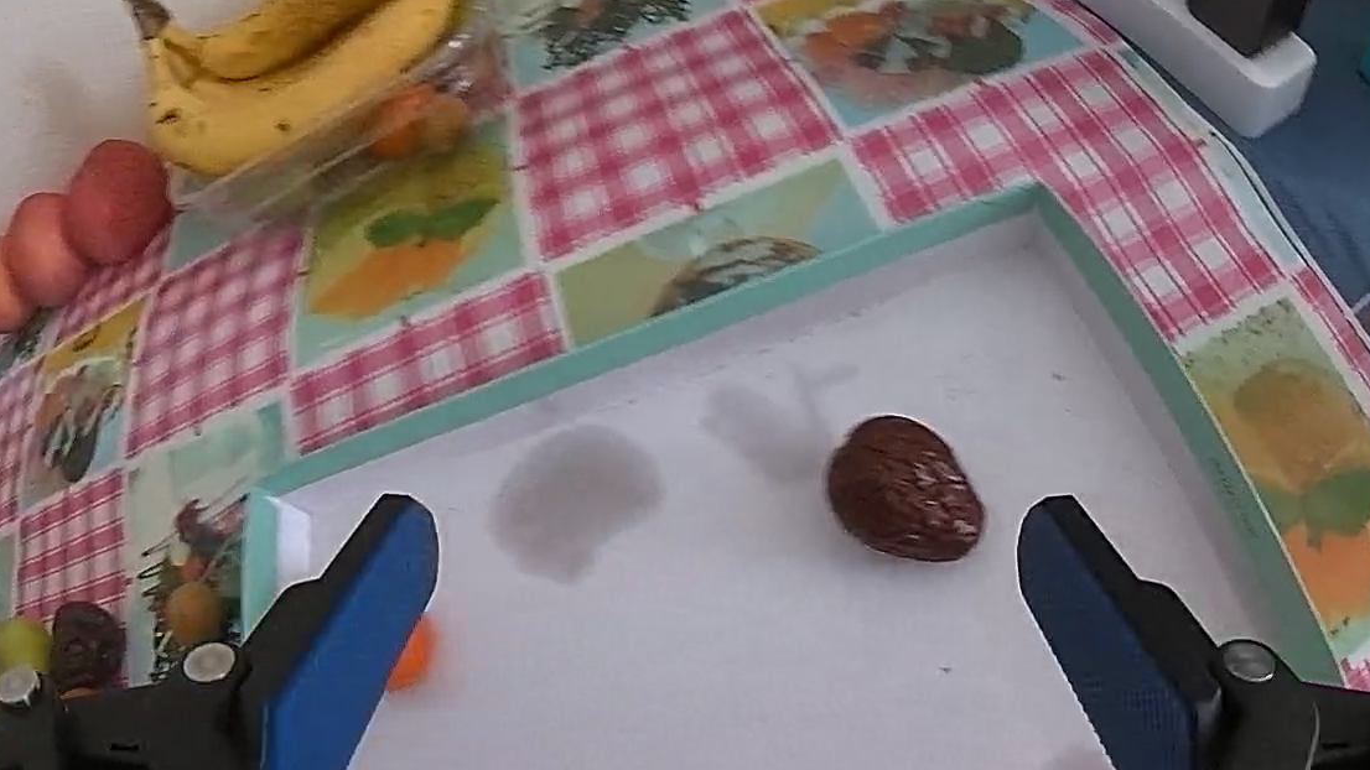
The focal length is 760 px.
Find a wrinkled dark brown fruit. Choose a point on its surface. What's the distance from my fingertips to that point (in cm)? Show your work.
Where the fingertips would meet: at (728, 503), depth ≈ 12.9 cm
Wrinkled dark brown fruit: at (901, 495), depth ≈ 18.5 cm
Ahead = object depth - fingertip depth = 18.5 - 12.9 = 5.6 cm
Right of the fingertips ≈ 4.4 cm
Down from the fingertips ≈ 1.5 cm
Distance = √(ahead² + right² + down²) = √(5.6² + 4.4² + 1.5²) = 7.3 cm
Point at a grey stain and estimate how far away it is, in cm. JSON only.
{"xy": [585, 484], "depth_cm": 23.5}
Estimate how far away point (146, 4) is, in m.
0.286
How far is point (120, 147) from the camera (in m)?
0.365
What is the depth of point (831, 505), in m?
0.198
